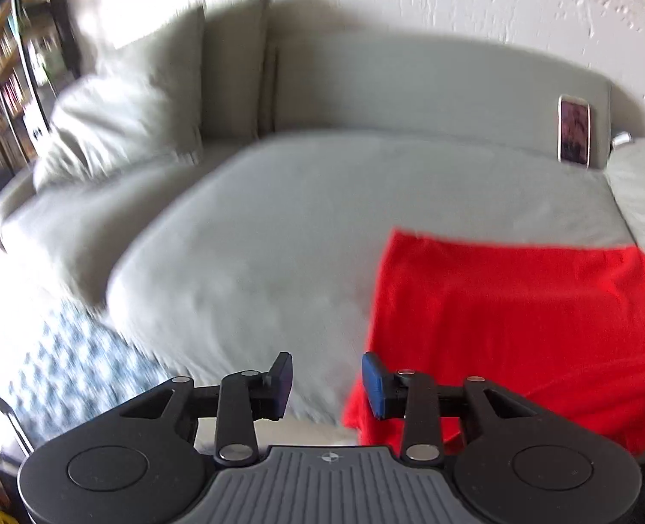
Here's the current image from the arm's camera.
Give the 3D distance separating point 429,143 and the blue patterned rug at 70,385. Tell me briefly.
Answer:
My estimate is 111.9 centimetres.
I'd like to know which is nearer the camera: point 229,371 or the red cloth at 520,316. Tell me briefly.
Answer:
Looks like the red cloth at 520,316.
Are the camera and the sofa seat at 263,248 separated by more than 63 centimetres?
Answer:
no
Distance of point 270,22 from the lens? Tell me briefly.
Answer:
74.3 centimetres from the camera.
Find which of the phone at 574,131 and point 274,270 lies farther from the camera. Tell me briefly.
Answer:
It's the phone at 574,131.
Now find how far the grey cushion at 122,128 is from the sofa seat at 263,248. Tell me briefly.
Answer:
roughly 66.1 centimetres
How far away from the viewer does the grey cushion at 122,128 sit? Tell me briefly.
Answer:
It's about 68.1 centimetres away.
